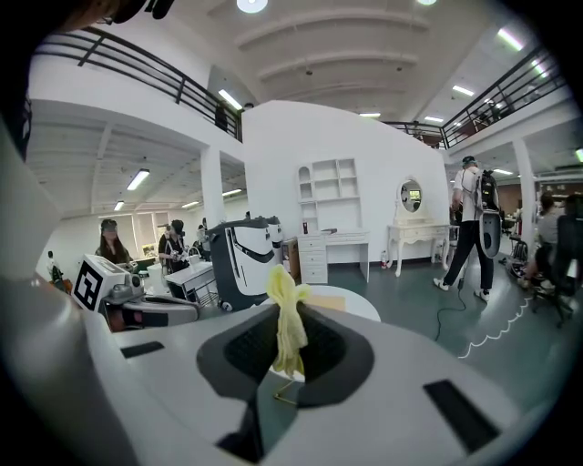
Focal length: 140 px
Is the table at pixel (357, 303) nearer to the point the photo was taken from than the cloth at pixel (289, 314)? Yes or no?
no
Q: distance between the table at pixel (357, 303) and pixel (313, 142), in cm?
about 259.0 centimeters
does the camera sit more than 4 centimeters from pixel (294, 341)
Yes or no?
yes
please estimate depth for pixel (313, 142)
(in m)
about 2.184 meters
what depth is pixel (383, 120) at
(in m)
about 2.824 meters
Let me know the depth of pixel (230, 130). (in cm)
about 245.9 centimeters
